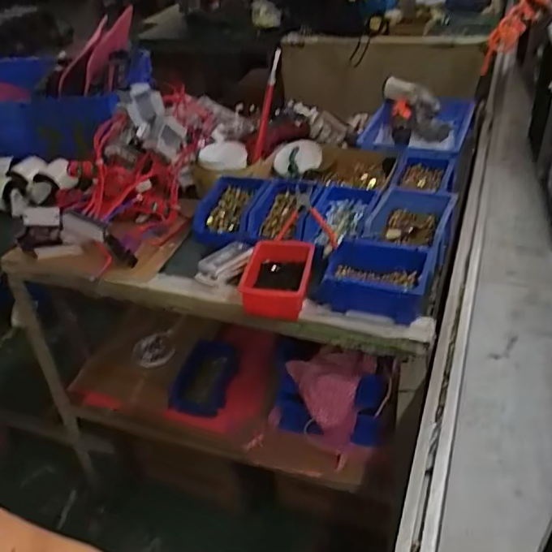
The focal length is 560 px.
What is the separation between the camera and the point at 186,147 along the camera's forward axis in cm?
118.4

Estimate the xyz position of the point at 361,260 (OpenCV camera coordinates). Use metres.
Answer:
(0.134, -0.025, 0.875)

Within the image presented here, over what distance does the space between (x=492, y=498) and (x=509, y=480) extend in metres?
0.034

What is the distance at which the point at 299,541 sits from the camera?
1.416m

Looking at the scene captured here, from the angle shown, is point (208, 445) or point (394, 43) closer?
point (208, 445)

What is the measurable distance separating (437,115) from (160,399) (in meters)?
0.868

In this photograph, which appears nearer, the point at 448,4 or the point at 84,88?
the point at 84,88

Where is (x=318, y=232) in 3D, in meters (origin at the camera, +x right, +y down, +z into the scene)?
(0.073, -0.075, 0.960)

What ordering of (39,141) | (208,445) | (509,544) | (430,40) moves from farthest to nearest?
(430,40) > (39,141) > (208,445) > (509,544)

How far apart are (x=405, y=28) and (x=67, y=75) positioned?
1.125 m

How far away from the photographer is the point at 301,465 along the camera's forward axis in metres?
1.052

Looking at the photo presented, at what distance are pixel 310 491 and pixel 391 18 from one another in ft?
5.251

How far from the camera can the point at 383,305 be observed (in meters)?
0.820

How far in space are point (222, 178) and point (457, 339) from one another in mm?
547

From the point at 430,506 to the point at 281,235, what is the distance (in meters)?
0.513

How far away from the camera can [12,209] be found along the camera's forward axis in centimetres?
129.2

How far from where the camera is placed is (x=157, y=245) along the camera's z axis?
1.044m

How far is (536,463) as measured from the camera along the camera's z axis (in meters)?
0.668

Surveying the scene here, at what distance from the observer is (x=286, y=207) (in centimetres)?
104.5

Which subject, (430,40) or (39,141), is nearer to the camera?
(39,141)

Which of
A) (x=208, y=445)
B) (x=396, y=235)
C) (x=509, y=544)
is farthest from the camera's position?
(x=208, y=445)

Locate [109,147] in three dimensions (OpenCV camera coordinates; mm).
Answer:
(-344, -265, 1151)

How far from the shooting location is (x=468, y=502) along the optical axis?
63.5 centimetres
